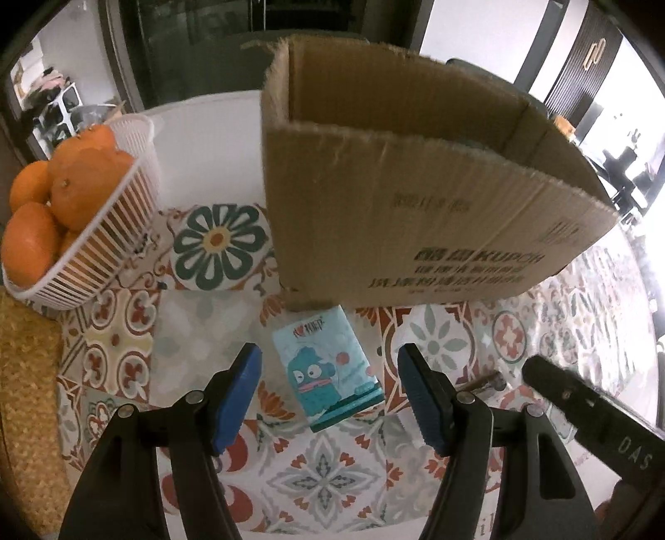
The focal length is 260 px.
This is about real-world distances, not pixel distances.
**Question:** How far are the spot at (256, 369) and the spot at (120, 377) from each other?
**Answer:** About 0.159 meters

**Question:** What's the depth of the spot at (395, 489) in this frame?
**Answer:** About 0.142 meters

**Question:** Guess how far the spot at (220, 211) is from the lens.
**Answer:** About 0.230 meters

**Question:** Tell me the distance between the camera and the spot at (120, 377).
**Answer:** About 0.154 meters

